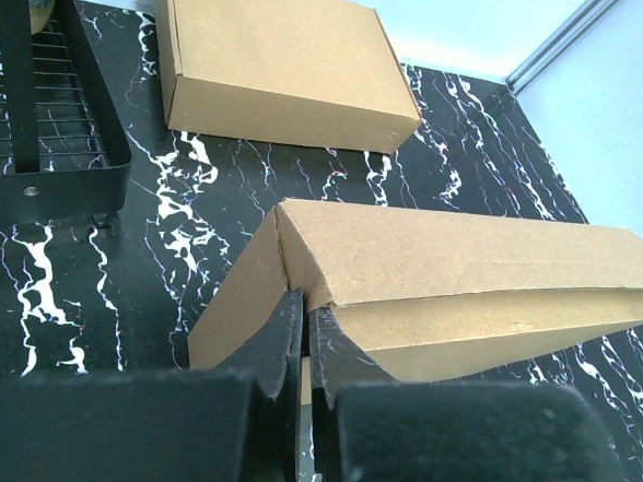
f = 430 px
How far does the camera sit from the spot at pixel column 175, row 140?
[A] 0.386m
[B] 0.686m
[A] 0.386m
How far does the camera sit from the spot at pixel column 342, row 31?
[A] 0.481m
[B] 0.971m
[A] 0.481m
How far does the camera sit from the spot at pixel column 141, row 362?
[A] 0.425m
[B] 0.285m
[B] 0.285m
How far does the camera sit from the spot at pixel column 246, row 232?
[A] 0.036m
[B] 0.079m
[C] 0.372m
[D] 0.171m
[C] 0.372m
